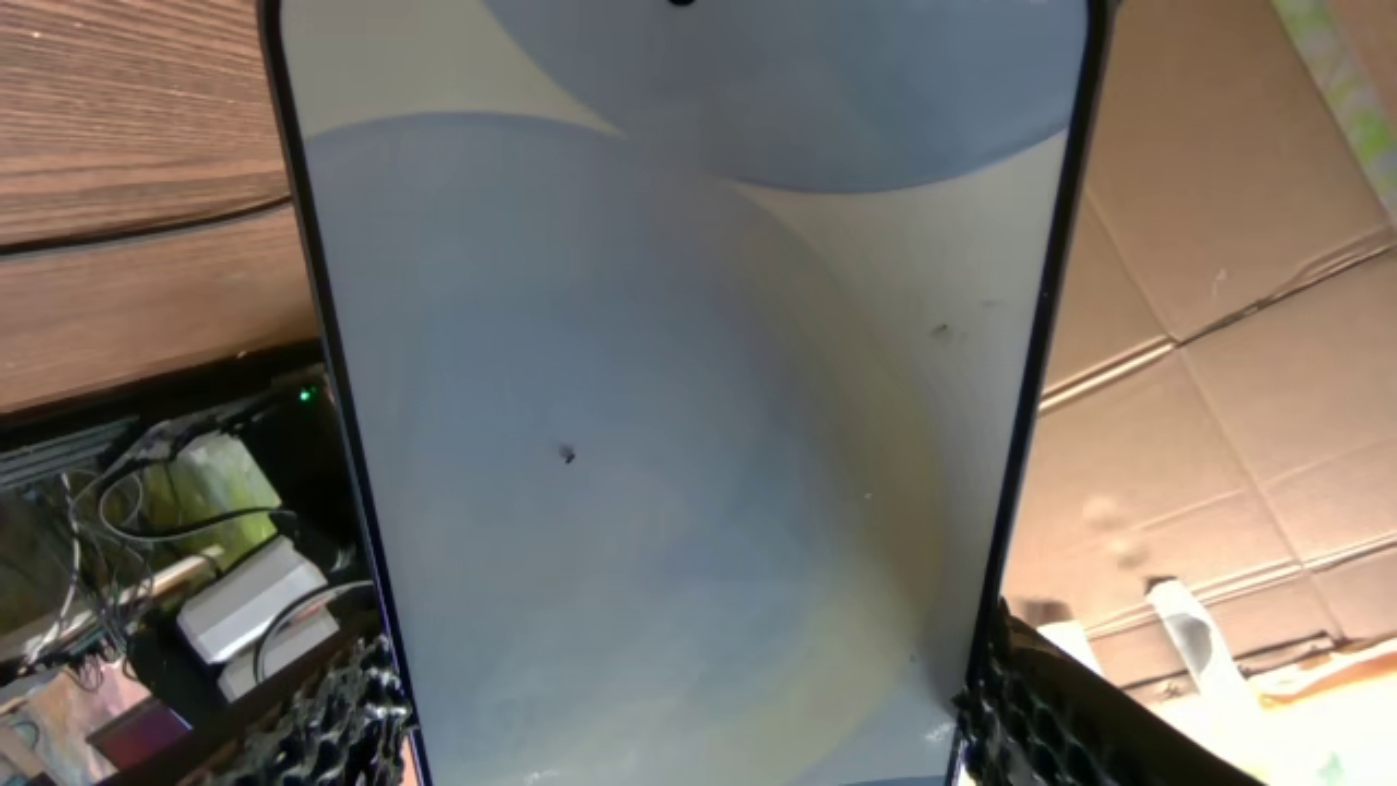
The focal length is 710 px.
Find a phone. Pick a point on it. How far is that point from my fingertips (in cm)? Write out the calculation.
Where the fingertips would meet: at (693, 645), depth ≈ 9.5 cm
Phone: at (686, 217), depth ≈ 7.3 cm
Ahead = object depth - fingertip depth = 7.3 - 9.5 = -2.2 cm
Right of the fingertips ≈ 0.0 cm
Down from the fingertips ≈ -5.2 cm
Distance = √(ahead² + right² + down²) = √((-2.2)² + 0.0² + (-5.2)²) = 5.6 cm
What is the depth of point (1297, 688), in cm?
84.3
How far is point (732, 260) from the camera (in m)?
0.075
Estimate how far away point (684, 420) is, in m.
0.081
